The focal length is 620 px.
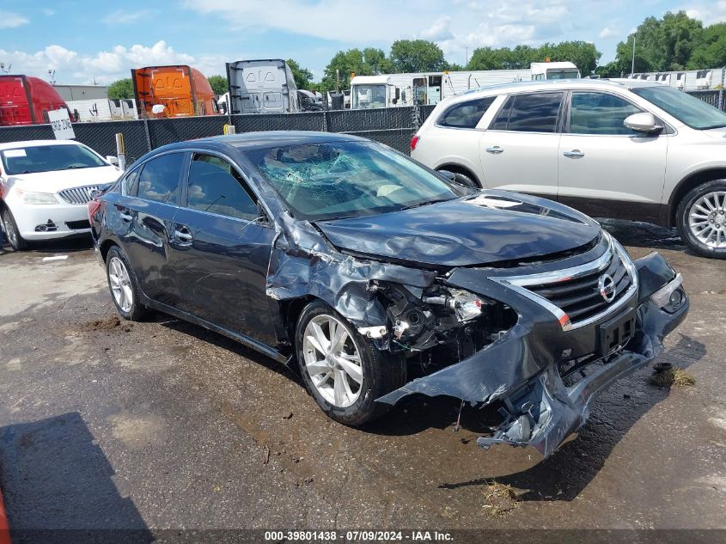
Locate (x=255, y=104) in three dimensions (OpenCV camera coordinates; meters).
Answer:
(-3.73, -5.82, 21.62)

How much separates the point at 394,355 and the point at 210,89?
23.8 metres

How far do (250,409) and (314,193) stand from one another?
144cm

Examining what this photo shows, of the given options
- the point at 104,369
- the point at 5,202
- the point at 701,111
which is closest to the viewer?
the point at 104,369

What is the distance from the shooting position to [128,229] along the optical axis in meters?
5.30

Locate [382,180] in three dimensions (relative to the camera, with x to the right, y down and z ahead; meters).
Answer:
(0.14, -0.65, 4.41)

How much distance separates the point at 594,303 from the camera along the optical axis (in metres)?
3.14

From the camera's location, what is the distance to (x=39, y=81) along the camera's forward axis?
21.4m

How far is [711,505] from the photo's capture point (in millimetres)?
2781

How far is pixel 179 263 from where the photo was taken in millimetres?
4637

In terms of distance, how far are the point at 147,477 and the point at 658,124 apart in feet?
20.1

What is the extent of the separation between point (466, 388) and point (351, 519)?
798mm

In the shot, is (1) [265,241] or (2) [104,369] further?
(2) [104,369]

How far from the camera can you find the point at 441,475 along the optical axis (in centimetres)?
312

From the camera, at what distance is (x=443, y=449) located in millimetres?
3357

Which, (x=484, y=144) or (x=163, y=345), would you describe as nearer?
(x=163, y=345)

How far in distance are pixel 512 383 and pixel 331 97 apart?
3031 cm

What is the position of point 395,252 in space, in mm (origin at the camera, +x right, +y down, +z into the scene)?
(171, -103, 3258)

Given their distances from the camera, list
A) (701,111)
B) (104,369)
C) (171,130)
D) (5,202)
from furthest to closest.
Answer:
(171,130)
(5,202)
(701,111)
(104,369)

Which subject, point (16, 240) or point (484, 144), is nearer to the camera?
point (484, 144)

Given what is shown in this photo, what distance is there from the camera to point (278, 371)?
4.51 meters

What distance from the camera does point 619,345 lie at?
3.24 m

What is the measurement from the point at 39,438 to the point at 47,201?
634cm
